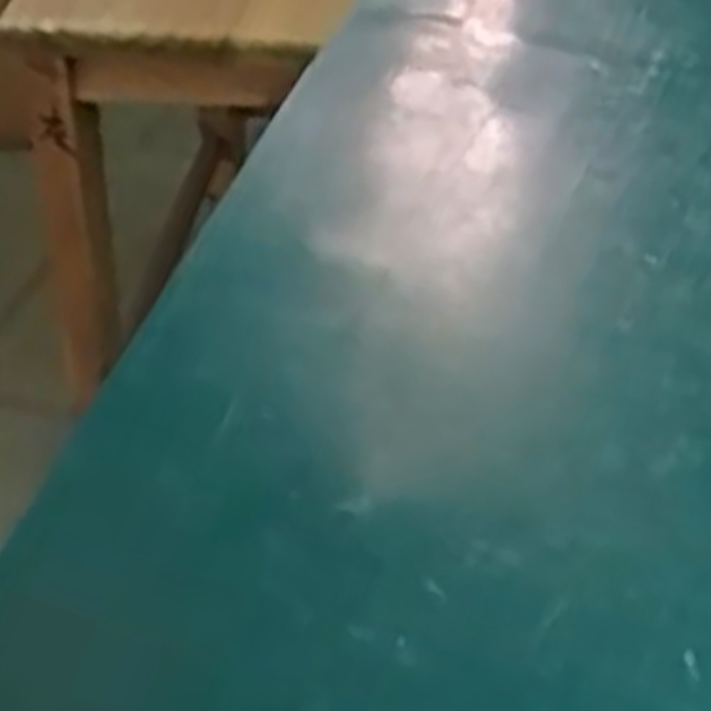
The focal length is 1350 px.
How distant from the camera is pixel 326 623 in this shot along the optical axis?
0.953 ft

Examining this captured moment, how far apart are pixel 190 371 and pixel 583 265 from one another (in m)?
0.107

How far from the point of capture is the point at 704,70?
0.411 m

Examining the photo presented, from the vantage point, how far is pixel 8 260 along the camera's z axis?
1499 millimetres

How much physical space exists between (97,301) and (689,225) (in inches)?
27.93

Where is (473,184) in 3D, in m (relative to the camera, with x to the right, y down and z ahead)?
(0.034, -0.048, 0.385)

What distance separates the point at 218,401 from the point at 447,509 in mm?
66

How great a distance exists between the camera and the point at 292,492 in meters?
0.318

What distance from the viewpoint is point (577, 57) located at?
0.423m

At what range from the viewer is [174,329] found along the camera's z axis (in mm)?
352

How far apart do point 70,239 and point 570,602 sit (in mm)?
762

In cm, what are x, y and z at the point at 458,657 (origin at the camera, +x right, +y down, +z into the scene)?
(2.2, 6.4, 28.3)

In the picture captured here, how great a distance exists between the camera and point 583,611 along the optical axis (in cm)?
28.7

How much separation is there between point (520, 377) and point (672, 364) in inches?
1.47

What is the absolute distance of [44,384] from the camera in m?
1.347

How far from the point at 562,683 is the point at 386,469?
0.070 meters

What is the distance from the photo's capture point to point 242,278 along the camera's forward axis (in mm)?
366

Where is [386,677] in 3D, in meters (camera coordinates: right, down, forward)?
(0.007, 0.068, 0.281)
